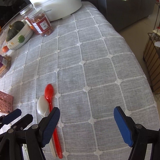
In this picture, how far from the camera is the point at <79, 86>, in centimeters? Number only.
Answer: 20.9
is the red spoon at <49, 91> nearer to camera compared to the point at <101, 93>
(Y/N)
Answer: N
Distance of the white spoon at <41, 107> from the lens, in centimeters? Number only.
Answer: 20.6
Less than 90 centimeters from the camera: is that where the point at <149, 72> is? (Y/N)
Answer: Y
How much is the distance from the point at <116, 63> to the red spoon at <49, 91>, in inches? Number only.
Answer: 7.1
